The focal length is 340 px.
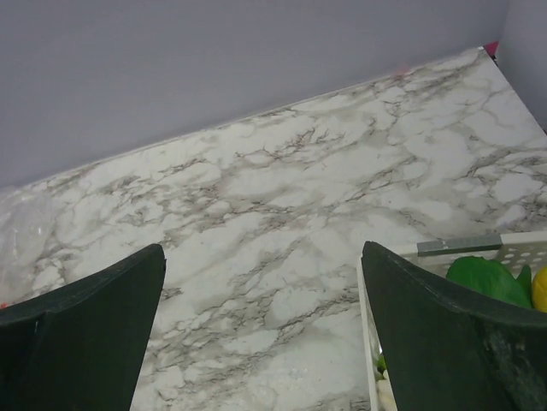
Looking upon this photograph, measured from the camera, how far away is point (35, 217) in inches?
27.60

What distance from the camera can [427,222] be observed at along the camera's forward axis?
449 millimetres

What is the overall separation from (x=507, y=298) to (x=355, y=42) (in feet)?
1.474

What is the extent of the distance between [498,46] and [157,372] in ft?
2.462

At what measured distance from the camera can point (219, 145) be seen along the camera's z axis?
644 mm

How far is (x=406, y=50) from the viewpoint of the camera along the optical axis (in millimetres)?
580

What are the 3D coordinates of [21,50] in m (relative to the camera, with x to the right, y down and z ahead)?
(-0.397, -0.244, 0.519)

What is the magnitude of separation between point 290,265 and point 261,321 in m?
0.085

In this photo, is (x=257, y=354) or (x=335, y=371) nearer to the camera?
(x=335, y=371)

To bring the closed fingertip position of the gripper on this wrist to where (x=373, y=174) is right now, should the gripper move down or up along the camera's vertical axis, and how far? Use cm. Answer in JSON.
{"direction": "up", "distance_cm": 7.0}

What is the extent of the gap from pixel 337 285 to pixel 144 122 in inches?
19.31

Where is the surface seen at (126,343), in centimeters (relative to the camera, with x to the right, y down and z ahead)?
(-4.9, 4.5, 11.0)

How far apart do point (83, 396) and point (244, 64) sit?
1.876ft

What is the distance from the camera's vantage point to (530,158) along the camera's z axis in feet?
1.480

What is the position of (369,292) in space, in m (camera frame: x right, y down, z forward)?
(0.038, 0.035, 0.137)

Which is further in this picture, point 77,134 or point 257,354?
point 77,134

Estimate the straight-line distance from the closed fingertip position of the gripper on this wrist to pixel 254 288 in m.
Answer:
0.341

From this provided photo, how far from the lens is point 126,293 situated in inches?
4.35

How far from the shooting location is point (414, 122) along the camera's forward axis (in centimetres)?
53.8

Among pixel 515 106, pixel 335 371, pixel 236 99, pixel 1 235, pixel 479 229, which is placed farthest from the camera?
pixel 1 235

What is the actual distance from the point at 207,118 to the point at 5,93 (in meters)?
0.348

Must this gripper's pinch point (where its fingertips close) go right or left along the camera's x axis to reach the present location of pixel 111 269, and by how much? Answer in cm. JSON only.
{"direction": "left", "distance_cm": 4.9}

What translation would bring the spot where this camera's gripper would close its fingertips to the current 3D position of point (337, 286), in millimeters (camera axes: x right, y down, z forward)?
(87, 84, 293)

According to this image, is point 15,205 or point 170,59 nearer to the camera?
point 170,59

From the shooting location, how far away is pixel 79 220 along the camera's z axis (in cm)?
65.5

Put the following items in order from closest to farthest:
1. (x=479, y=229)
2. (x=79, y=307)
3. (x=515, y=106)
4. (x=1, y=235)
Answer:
(x=79, y=307)
(x=479, y=229)
(x=515, y=106)
(x=1, y=235)

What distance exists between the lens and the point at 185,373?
1.450 ft
